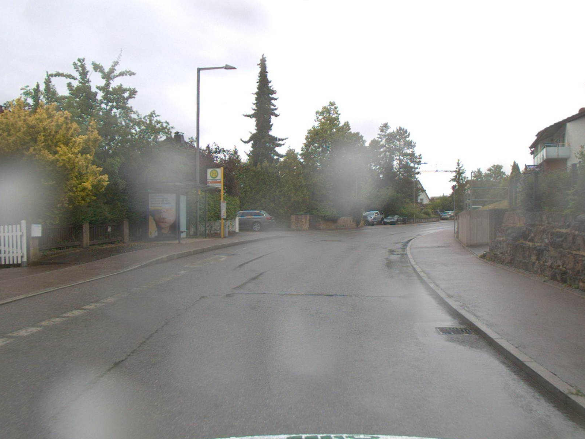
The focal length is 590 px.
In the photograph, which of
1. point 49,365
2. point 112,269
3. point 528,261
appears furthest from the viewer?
point 112,269

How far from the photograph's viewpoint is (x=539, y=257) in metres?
13.6

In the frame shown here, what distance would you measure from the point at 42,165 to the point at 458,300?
11692 millimetres

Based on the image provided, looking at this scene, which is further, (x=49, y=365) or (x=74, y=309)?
(x=74, y=309)

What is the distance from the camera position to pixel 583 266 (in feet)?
36.2

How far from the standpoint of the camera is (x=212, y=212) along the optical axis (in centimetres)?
3180

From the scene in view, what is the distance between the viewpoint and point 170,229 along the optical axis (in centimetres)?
2401

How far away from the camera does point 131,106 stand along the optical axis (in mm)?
22284

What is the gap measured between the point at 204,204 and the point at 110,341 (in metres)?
24.1

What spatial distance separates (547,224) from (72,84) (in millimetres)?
16796

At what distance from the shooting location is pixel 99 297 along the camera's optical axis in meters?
10.4

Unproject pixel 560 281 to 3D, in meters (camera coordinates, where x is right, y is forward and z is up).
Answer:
(5.36, 11.71, -1.19)

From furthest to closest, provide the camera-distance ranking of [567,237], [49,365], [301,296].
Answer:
[567,237] → [301,296] → [49,365]

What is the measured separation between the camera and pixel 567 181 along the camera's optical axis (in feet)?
43.7

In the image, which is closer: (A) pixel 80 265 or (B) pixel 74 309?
(B) pixel 74 309

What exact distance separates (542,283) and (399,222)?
219 feet

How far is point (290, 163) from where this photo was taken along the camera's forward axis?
47.9 metres

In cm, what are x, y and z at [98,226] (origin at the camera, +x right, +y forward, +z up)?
(-685, 2095, -25)

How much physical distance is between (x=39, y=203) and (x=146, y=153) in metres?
6.04

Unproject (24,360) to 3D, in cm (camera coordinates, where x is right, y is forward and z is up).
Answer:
(-273, 606, -137)

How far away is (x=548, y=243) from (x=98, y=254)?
12467mm

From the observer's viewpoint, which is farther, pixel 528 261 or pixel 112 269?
pixel 112 269

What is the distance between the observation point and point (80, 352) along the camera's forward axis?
6.42m
